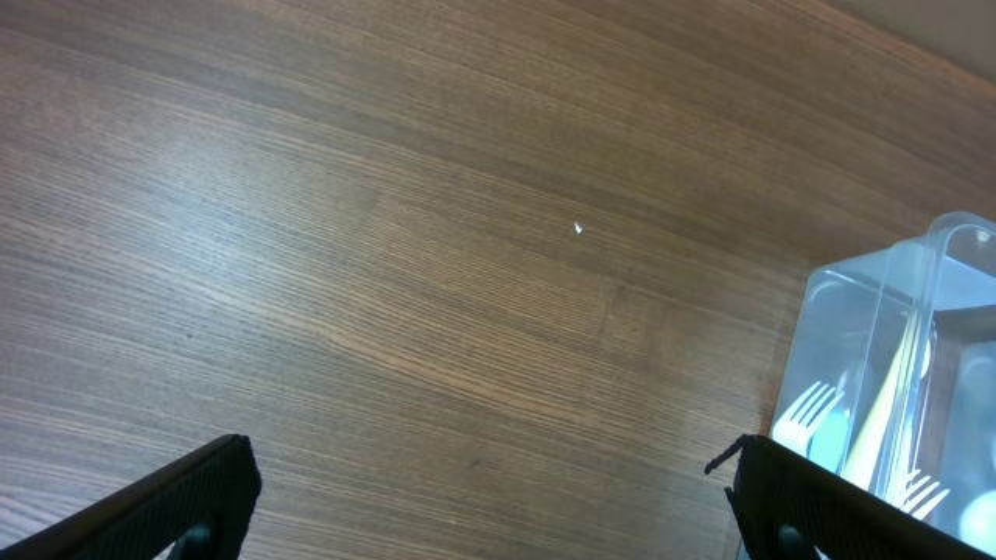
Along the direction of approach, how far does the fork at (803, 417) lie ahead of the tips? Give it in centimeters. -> ~19.3 cm.
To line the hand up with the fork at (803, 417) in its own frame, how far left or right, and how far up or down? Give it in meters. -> Right 0.207 m, down 0.159 m.
